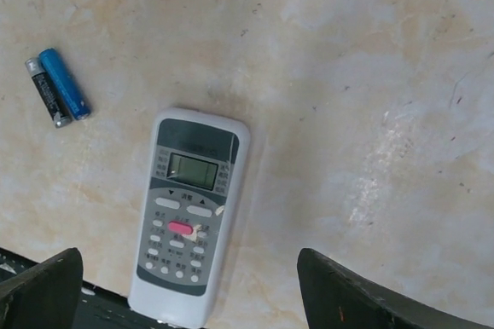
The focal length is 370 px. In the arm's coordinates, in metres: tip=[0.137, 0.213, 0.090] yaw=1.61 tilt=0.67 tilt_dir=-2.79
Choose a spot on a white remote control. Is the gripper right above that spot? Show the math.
White remote control: pixel (188, 219)
Spot straight below the gripper: (218, 215)
Gap right in the image ≈ -0.017 m
Gap up in the image ≈ -0.003 m
Image right, in the arm's axes = (cos(yaw), sin(yaw)) = (cos(1.61), sin(1.61)) = (-0.039, 0.999)
Image up, in the arm's axes = (-sin(yaw), cos(yaw)) = (-0.999, -0.039)
Move = gap right * image right + gap up * image up = -0.017 * (-0.039, 0.999) + (-0.003) * (-0.999, -0.039) = (0.004, -0.017) m
Goal = tip + move = (0.137, 0.213) + (0.004, -0.017) = (0.141, 0.196) m
Length of the move = sqrt(0.004^2 + (-0.017)^2) = 0.017 m
Lined up (within 0.02 m)? 0.017 < 0.02, so yes
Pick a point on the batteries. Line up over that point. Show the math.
Batteries: pixel (57, 86)
Spot straight below the gripper: (218, 215)
Gap right in the image ≈ -0.097 m
Gap up in the image ≈ 0.072 m
Image right, in the arm's axes = (cos(yaw), sin(yaw)) = (cos(1.61), sin(1.61)) = (-0.039, 0.999)
Image up, in the arm's axes = (-sin(yaw), cos(yaw)) = (-0.999, -0.039)
Move = gap right * image right + gap up * image up = -0.097 * (-0.039, 0.999) + 0.072 * (-0.999, -0.039) = (-0.068, -0.100) m
Goal = tip + move = (0.137, 0.213) + (-0.068, -0.100) = (0.069, 0.113) m
Length of the move = sqrt((-0.068)^2 + (-0.100)^2) = 0.121 m
Lined up before moving (within 0.02 m)? 0.121 >= 0.02, so no
